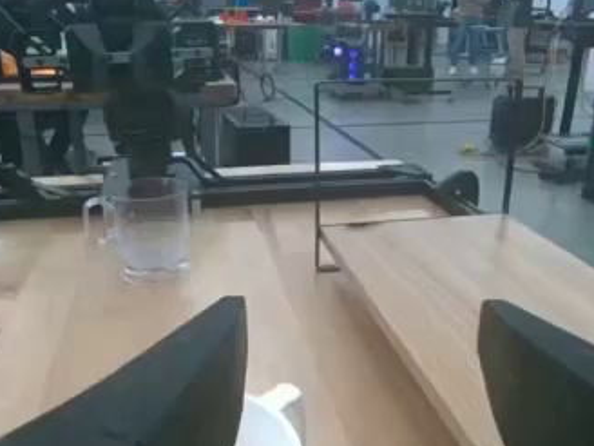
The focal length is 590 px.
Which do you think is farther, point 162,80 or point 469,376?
point 162,80

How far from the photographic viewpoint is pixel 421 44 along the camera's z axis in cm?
445.1

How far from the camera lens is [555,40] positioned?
402.0 cm

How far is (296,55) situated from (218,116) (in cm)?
198.5

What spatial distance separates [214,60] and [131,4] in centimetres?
9.1

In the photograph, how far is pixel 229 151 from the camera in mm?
2602

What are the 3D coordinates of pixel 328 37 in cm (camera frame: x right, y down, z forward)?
(23.7, -137.8, 438.7)

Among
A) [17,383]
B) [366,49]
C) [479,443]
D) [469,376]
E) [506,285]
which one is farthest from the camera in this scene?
[366,49]

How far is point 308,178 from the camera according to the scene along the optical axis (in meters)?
0.810

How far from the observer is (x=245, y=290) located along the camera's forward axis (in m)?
0.533

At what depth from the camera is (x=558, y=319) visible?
396 millimetres

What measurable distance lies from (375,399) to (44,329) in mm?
272

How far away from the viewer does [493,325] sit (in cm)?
9.9

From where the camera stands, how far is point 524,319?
95 mm

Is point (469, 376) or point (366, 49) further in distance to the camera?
point (366, 49)

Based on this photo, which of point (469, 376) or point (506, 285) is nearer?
point (469, 376)

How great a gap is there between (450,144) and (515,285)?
3.928 m

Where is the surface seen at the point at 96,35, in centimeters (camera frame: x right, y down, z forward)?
(-17.7, -16.6, 52.3)

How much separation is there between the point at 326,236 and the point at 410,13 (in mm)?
4242

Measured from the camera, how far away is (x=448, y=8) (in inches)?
173.67

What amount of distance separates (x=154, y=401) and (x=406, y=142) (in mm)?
4307

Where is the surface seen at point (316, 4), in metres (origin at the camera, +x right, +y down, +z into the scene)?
(0.142, -1.607, 4.354)

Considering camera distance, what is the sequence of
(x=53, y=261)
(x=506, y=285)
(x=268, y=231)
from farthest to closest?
1. (x=268, y=231)
2. (x=53, y=261)
3. (x=506, y=285)
